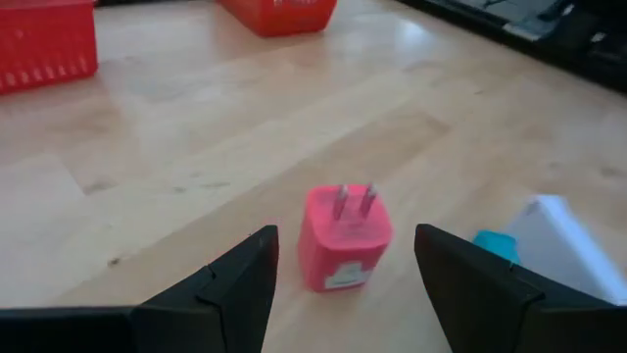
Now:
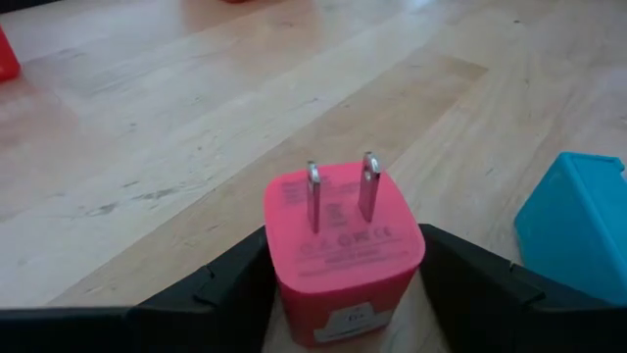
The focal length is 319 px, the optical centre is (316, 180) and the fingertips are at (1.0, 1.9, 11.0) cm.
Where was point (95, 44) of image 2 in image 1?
[152, 56]
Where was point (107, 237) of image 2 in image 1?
[180, 211]
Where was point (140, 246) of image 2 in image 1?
[204, 219]
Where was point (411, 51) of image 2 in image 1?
[399, 104]
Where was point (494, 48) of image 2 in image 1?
[458, 111]
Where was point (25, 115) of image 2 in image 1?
[104, 109]
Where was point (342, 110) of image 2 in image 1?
[344, 143]
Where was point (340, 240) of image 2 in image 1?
[349, 226]
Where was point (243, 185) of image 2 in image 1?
[274, 187]
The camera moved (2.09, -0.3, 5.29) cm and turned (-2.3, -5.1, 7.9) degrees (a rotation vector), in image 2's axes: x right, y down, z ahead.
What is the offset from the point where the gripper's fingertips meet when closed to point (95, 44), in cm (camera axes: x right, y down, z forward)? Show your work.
Match in image 1: (152, 56)
Lens distortion: small
Without the rotation = (152, 56) rotated by (2.3, 5.1, -7.9) degrees = (169, 68)
Shift in x = 169 - 95 = 74 px
Pixels from centre = 169 - 316 = -147 px
Depth = (focal length * move right - pixels from centre * move ahead) / shift = (319 * 2.09 - (-147) * 5.29) / 74 = (666.71 - (-777.63)) / 74 = 1444.34 / 74 = 19.5 cm
Right of the camera ≈ -13.7 cm
Down from the camera ≈ -8.4 cm
From the fingertips = (right, down, depth) - fingertips = (-13.7, -8.4, 19.5) - (1.0, 1.9, 11.0) = (-14.7, -10.3, 8.5) cm
Between the fingers? no
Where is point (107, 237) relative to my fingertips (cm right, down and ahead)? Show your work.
Match in image 1: (180, 211)
Lens distortion: small
Without the rotation = (180, 211) rotated by (2.3, 5.1, -7.9) degrees = (217, 213)
Shift in x = 217 - 107 = 110 px
Pixels from centre = 217 - 316 = -99 px
Depth = (focal length * move right - pixels from centre * move ahead) / shift = (319 * 2.09 - (-99) * 5.29) / 110 = (666.71 - (-523.71)) / 110 = 1190.42 / 110 = 10.8 cm
Right of the camera = (x - centre x) * depth / focal length = (107 - 316) * 10.8 / 319 = -7.1 cm
Down from the camera = (y - centre y) * depth / focal length = (237 - 180) * 10.8 / 319 = 1.9 cm
From the fingertips = (right, down, depth) - fingertips = (-7.1, 1.9, 10.8) - (1.0, 1.9, 11.0) = (-8.1, 0.0, -0.2) cm
Between the fingers? no
